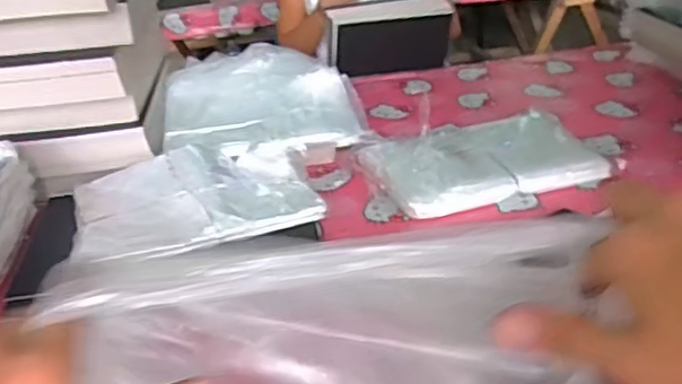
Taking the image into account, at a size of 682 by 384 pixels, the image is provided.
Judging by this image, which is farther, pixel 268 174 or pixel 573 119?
pixel 573 119

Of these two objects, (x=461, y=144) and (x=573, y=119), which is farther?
(x=573, y=119)

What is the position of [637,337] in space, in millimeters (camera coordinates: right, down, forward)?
(111, 54, 255)

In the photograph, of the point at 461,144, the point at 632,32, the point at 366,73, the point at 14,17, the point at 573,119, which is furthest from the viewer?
the point at 366,73

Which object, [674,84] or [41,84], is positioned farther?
[674,84]

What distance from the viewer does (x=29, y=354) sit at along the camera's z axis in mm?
257

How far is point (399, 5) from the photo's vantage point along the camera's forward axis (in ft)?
4.899

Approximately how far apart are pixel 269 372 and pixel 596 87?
126.5 cm

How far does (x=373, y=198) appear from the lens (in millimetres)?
1022

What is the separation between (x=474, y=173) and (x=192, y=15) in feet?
5.481

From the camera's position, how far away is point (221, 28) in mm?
2462

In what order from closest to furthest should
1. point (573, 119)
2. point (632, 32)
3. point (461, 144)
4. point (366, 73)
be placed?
1. point (461, 144)
2. point (573, 119)
3. point (632, 32)
4. point (366, 73)

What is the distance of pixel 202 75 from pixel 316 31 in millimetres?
545

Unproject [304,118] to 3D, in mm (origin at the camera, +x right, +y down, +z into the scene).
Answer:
(-62, -125, 1155)

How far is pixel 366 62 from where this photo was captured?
1.604 meters

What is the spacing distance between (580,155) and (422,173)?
262 millimetres

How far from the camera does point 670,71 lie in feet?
4.659

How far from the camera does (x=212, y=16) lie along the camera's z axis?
2.428m

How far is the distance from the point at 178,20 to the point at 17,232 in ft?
5.411

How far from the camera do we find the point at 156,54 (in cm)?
124.2

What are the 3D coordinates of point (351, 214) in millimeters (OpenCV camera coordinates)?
(16, 33, 1010)

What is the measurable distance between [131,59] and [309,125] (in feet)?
0.990

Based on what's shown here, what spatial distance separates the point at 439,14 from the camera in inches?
59.53
